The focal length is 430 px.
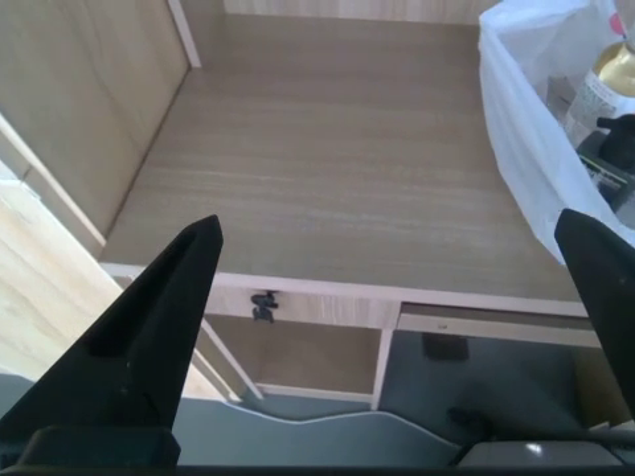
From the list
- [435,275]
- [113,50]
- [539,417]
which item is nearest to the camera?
[435,275]

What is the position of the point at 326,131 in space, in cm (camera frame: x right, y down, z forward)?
(1.1, -13.0, 54.2)

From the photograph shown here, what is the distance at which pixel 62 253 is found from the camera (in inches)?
18.39

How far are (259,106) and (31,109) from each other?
10.55 inches

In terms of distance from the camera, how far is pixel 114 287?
0.52 meters

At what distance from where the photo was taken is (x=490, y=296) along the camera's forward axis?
40.6cm

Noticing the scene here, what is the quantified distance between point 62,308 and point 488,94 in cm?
60.2

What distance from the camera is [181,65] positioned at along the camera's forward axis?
0.60 metres

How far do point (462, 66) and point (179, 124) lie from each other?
391mm

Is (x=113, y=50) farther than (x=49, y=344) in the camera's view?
No

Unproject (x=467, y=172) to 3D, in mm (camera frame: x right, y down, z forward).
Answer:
(173, -75, 497)

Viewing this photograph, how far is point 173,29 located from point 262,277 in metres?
0.36

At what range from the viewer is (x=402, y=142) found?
52.8cm

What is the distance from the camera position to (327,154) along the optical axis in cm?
52.1

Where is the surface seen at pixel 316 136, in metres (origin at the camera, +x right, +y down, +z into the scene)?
(-0.001, -0.123, 0.538)

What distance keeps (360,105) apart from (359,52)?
0.11 m

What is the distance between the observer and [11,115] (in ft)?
1.14

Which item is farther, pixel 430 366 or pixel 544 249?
pixel 430 366

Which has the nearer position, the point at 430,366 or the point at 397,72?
the point at 397,72

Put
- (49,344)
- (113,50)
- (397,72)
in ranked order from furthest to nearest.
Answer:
1. (49,344)
2. (397,72)
3. (113,50)

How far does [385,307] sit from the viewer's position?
49.1 cm

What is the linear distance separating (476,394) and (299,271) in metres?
0.78

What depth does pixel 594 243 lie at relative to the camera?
106mm
